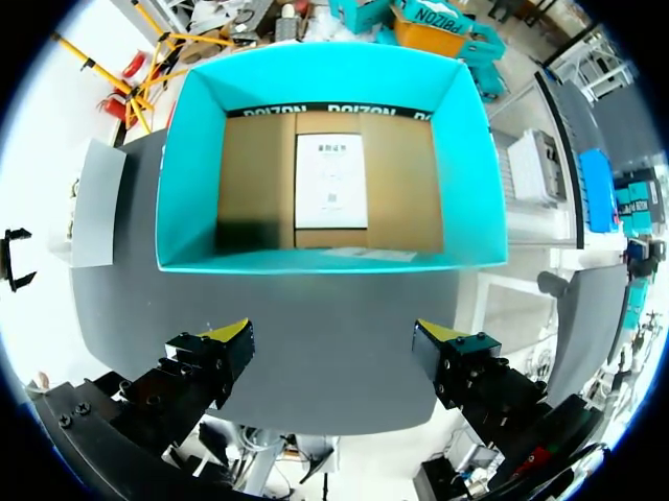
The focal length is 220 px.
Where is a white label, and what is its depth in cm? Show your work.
Position in the image: (330, 188)
Endpoints: (296, 181), (365, 181)
Span in pixels = 365 − 296 = 69 px
True span ≈ 11.3 cm
Distance = focal length × true span ÷ span in pixels = 220 × 11.3 ÷ 69 = 36.0 cm
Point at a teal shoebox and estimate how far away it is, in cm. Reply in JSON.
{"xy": [326, 77], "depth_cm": 25.9}
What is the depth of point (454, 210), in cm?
30.6
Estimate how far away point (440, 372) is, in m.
0.08
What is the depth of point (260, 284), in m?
0.35
